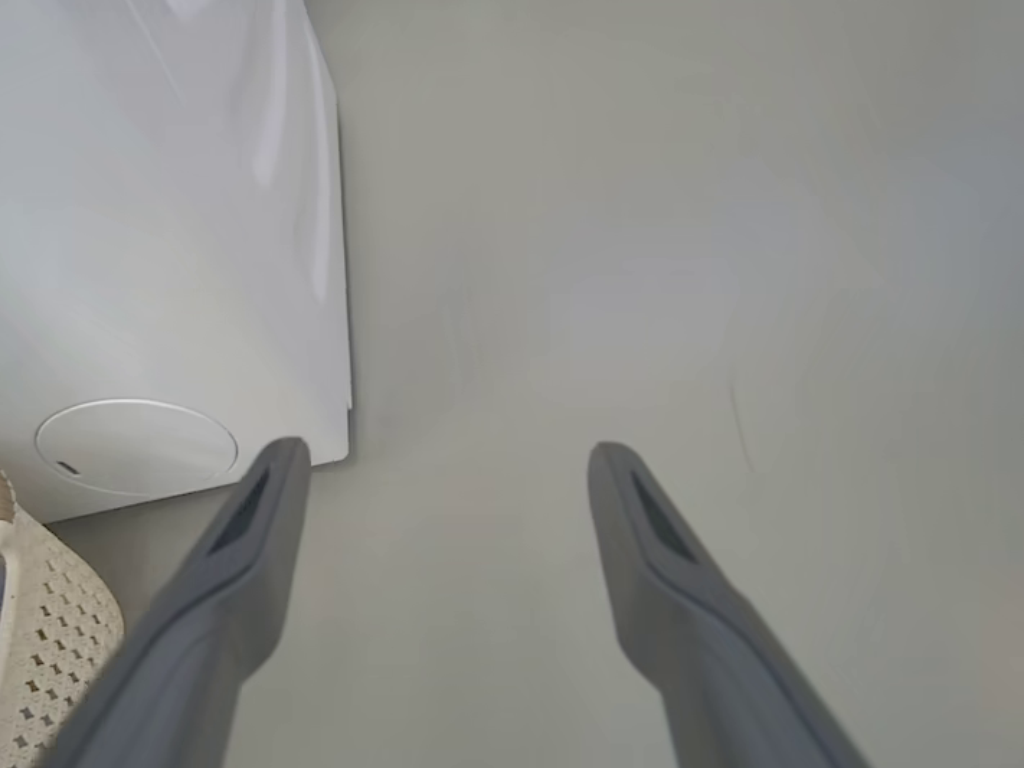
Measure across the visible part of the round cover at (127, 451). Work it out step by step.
Physical size ≈ 10.7 cm
Edge pixels: (36, 451), (238, 451)
Size in pixels = 238 - 36 = 202 px
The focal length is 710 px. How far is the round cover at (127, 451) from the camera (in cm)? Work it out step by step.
Distance = focal length * physical size / size in pixels = 710 * 10.7 / 202 = 37.6 cm
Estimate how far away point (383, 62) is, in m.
0.694
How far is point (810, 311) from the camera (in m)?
0.418
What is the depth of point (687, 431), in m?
0.396
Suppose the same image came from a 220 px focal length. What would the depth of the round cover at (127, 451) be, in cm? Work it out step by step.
Distance = focal length * physical size / size in pixels = 220 * 10.7 / 202 = 11.7 cm
